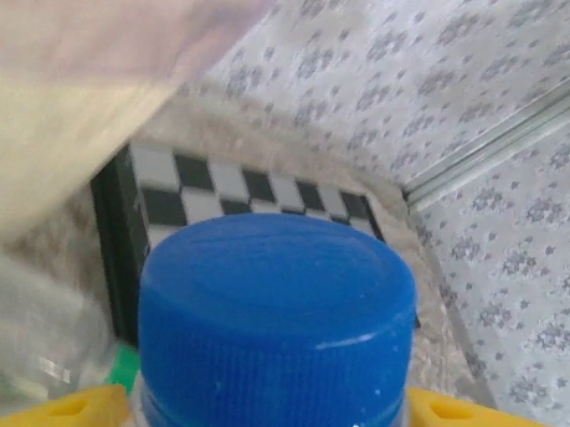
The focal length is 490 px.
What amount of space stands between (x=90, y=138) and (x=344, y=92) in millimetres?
466

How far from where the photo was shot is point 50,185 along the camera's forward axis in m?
0.26

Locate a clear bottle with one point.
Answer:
[275, 330]

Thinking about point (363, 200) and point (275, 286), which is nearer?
point (275, 286)

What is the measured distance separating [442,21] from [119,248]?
0.45 metres

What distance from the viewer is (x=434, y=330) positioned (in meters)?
0.67

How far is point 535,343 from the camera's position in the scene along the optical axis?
0.71 meters

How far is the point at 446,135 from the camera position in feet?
2.57

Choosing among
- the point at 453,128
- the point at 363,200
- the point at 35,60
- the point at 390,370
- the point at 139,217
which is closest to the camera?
the point at 390,370

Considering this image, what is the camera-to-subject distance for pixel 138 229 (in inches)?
13.77

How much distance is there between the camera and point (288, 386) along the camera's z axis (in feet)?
0.19

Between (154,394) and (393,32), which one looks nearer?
(154,394)

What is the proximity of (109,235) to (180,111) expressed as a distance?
0.680 feet

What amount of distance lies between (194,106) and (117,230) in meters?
0.24

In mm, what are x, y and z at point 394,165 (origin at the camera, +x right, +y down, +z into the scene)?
(180, -79, 825)

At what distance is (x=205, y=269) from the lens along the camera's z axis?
68 millimetres

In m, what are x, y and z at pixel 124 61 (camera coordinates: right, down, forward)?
(-0.060, -0.057, 0.181)

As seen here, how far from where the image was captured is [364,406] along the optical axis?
0.06 m
